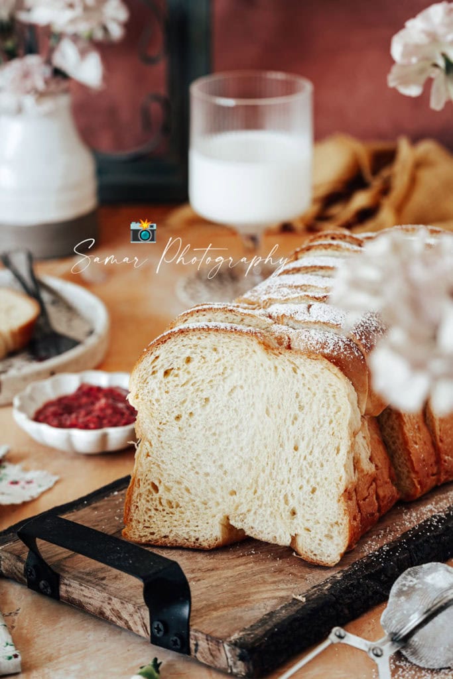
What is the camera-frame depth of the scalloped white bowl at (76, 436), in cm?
115.9
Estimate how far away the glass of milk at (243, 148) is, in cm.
138.9
